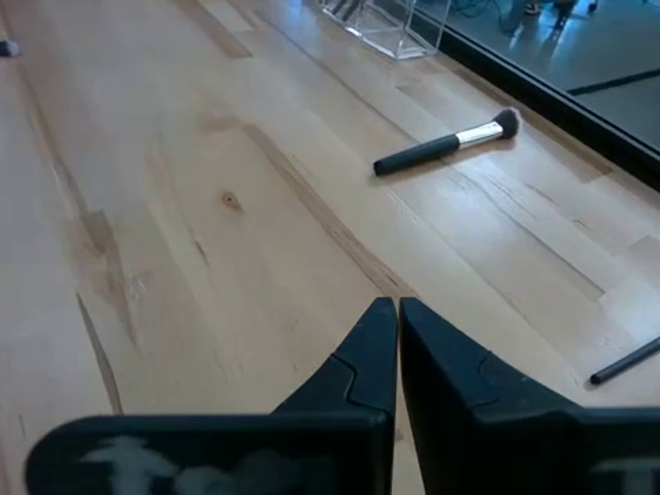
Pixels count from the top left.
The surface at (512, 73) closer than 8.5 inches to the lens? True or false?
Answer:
False
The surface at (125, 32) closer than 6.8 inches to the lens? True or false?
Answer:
False
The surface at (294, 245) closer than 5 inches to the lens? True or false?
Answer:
False
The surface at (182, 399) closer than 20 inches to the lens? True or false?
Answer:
True
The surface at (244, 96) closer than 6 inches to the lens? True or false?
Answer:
False
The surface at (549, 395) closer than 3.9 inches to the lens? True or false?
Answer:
True
